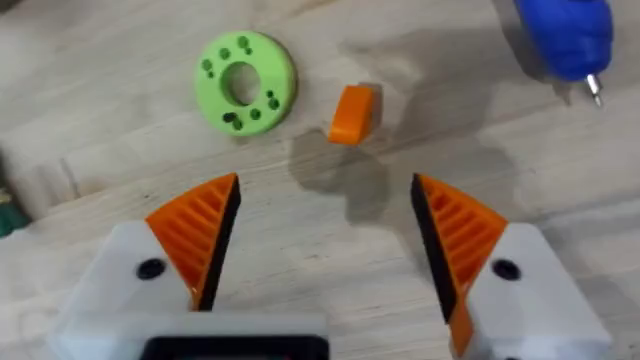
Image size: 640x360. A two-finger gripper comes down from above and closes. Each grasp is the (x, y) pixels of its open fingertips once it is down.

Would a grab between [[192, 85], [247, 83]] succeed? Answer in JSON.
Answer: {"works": true}

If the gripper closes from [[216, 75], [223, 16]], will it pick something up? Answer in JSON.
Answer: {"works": false, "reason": "finger_hits_object"}

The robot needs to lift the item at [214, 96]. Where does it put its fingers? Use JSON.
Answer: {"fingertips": [[249, 81], [258, 22]]}

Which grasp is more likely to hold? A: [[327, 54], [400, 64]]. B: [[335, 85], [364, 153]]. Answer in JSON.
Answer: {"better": "B", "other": "misses"}

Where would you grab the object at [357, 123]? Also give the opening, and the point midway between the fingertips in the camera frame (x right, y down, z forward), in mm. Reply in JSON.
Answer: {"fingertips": [[324, 109], [382, 117]], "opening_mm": 42, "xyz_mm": [20, -44, 260]}

